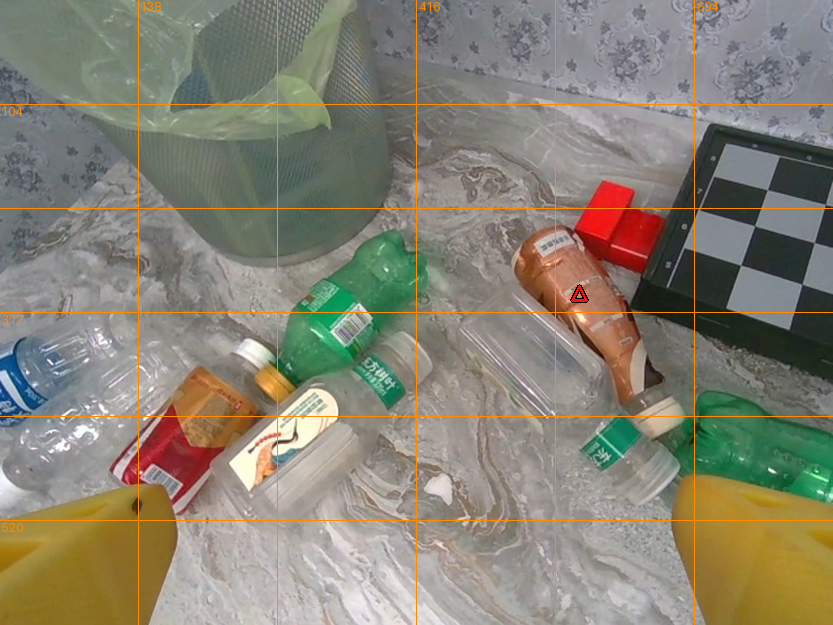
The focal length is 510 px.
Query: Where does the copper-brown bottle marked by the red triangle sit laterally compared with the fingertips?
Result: Should be 113 mm right.
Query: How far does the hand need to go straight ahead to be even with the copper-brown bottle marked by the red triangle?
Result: Around 258 mm to go.
